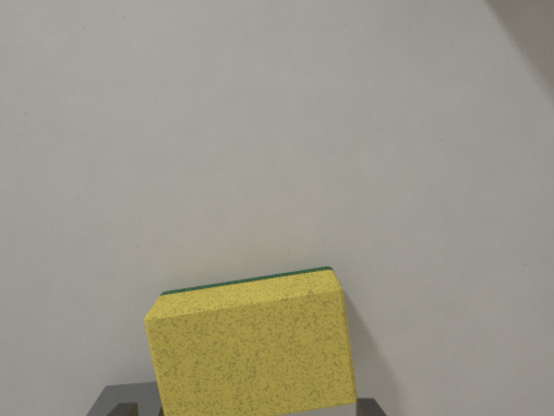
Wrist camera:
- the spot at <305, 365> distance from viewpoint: 228 millimeters
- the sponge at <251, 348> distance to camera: 227 millimeters
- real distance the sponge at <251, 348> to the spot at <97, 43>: 171 millimeters
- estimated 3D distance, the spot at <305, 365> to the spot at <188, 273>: 82 millimeters
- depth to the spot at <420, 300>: 266 millimeters
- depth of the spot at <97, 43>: 243 millimeters
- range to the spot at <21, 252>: 256 millimeters
